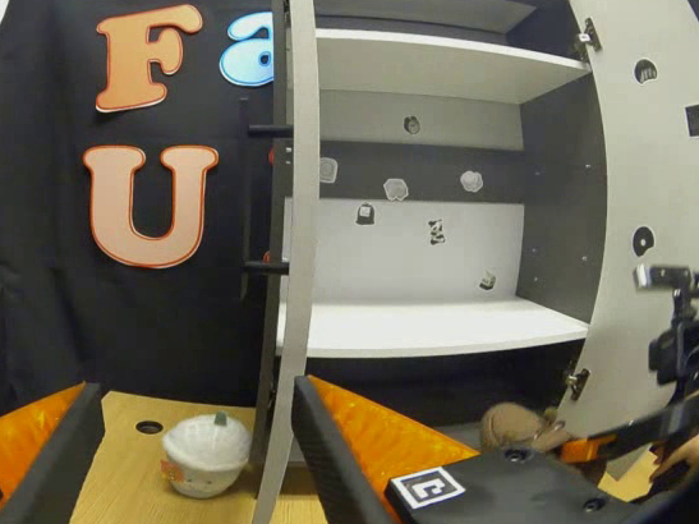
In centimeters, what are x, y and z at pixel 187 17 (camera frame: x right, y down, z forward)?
(-38.3, -74.4, 84.6)

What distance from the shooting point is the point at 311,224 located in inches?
12.05

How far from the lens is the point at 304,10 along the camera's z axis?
27.5 centimetres

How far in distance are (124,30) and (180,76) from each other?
0.240 m

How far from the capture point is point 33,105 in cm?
79.1

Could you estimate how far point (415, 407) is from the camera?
710 millimetres

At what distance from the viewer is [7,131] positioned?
77.9 cm

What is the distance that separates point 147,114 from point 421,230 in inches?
29.21

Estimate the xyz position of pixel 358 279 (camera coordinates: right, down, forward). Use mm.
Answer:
(19, 39, 829)

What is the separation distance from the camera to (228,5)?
2.827ft

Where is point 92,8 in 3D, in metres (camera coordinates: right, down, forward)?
(-0.668, -0.825, 0.775)

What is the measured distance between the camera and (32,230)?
2.856 feet

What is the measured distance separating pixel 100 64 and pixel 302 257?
0.989m

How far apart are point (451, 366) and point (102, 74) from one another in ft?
3.885

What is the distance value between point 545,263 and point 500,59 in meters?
0.437

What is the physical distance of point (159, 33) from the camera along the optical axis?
0.836 metres

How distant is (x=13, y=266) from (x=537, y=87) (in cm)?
142.3

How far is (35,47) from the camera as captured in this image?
752 mm
